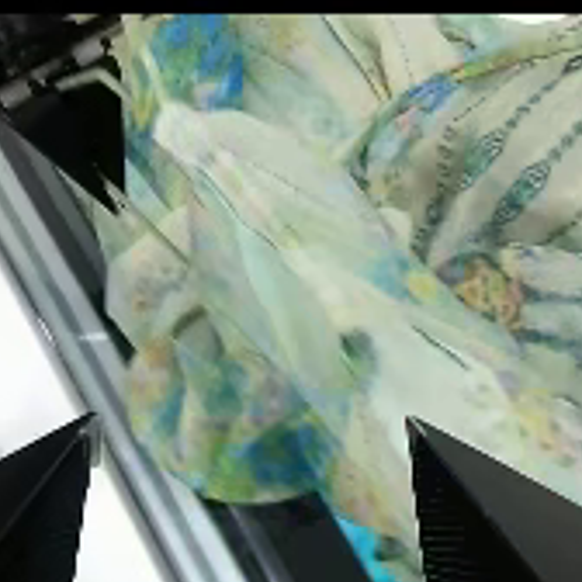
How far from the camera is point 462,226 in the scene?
1.517ft

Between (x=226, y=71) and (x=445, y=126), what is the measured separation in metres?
0.164

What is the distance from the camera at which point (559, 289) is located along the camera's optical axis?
0.446 meters

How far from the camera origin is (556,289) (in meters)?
0.446

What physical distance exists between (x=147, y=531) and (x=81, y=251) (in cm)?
22.0

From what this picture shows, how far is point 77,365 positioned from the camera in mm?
571

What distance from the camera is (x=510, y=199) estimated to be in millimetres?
449

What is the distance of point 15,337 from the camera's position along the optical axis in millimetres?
581

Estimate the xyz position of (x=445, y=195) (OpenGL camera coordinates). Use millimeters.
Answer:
(90, 56, -478)

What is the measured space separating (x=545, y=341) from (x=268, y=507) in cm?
18.9

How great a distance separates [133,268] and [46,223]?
0.126 m

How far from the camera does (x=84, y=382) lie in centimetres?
56.6

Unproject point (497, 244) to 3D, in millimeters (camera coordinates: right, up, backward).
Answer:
(115, 26, -457)

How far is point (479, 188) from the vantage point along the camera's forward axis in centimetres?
45.7

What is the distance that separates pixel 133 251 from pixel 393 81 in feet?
0.646

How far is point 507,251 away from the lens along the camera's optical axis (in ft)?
1.483

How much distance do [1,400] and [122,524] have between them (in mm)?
142

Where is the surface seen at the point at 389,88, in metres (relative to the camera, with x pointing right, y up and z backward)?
(0.061, 0.127, -0.513)
